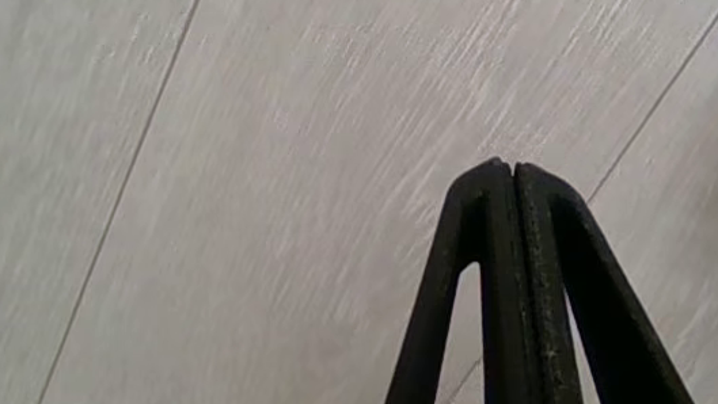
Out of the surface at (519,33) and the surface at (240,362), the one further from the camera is the surface at (240,362).
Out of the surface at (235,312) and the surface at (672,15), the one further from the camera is the surface at (235,312).
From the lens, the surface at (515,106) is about 0.358 metres away.
